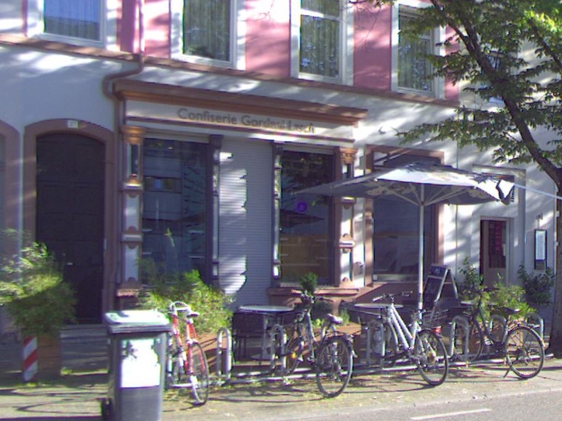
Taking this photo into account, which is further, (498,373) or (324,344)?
(498,373)

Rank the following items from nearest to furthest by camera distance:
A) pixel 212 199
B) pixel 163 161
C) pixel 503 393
pixel 503 393, pixel 212 199, pixel 163 161

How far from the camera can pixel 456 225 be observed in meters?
16.5

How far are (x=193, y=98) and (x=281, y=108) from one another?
163 centimetres

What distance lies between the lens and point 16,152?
13.6 metres

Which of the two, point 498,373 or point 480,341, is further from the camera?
point 480,341

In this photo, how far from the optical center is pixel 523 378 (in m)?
9.58

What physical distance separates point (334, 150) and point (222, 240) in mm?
2833

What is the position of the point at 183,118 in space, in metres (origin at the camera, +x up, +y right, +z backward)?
(1.58, -1.67, -14.32)

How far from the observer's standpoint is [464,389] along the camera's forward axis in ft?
29.3

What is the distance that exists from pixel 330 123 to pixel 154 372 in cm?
869

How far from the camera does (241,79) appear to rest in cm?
1494

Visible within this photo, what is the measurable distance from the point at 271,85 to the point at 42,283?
653cm

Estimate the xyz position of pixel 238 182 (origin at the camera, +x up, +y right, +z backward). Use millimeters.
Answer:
(496, -735, -14902)

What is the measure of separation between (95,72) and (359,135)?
5.05 m

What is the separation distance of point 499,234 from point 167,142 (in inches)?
327

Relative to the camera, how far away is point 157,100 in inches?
557

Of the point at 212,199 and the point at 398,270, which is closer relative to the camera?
the point at 212,199

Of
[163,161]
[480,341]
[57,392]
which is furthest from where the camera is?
[163,161]

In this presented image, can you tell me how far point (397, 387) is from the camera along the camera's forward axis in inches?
364

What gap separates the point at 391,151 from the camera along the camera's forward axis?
52.5ft

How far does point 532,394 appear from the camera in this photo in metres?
8.53

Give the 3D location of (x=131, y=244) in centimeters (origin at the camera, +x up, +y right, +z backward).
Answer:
(-59, -250, -1390)
